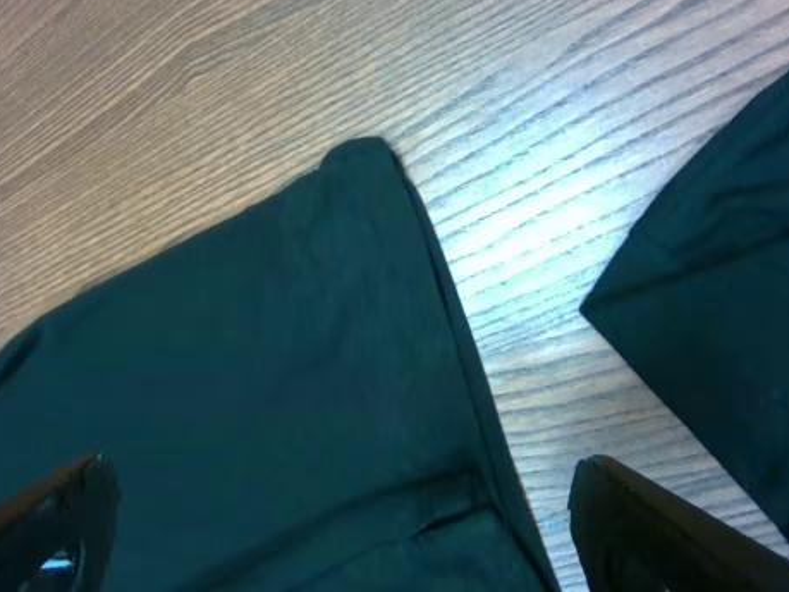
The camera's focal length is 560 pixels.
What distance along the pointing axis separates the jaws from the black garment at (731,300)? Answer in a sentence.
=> Measured along the approach axis, the fingertips are short of the black garment at (731,300) by 12.0 cm.
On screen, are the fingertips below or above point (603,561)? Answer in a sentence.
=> The fingertips appear above point (603,561) in the photo.
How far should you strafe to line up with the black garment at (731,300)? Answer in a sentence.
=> Lining my fingers up with the black garment at (731,300) takes a sideways move of 14.9 cm to the right.
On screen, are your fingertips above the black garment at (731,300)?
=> No.
